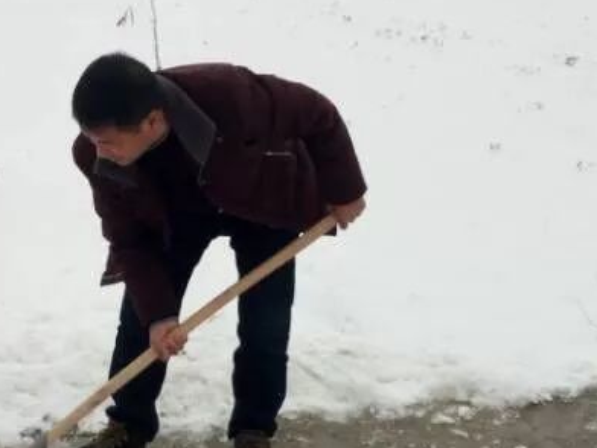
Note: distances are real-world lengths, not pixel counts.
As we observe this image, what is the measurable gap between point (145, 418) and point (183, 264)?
0.50m

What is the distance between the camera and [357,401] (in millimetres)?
3455

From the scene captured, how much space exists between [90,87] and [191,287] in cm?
238

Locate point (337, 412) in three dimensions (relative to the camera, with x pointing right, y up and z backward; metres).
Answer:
(0.13, -0.64, -3.38)

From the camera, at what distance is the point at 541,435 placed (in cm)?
334

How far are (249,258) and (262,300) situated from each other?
13 cm

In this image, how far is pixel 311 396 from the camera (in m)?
3.46

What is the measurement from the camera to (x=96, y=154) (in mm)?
2558

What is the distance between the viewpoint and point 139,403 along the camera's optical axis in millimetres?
2910

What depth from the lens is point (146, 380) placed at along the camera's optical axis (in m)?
2.90

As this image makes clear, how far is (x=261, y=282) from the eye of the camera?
2.84 m

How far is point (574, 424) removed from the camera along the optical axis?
3.41 m

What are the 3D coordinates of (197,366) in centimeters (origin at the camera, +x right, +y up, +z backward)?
(-37, -52, -358)

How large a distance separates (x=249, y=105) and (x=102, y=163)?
16.1 inches

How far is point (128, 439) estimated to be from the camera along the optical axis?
115 inches

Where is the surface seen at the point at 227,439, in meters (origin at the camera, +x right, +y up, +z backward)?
(-0.23, -0.69, -3.16)

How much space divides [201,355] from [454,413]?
92 cm

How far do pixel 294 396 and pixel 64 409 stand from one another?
2.61ft
